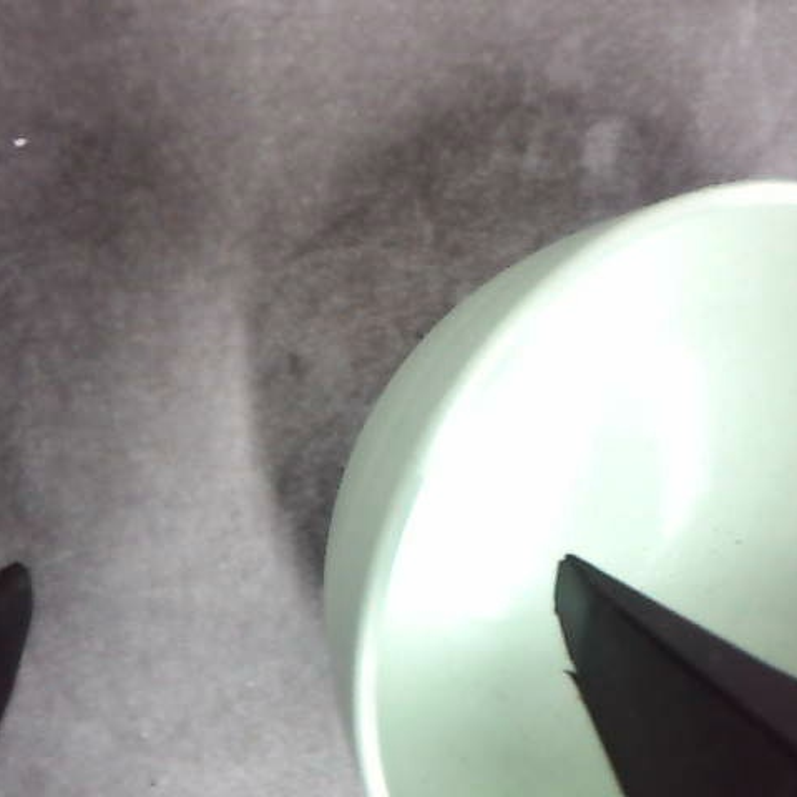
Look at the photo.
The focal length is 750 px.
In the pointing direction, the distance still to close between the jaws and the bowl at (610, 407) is 2.3 in.
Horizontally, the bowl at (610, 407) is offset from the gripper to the right.
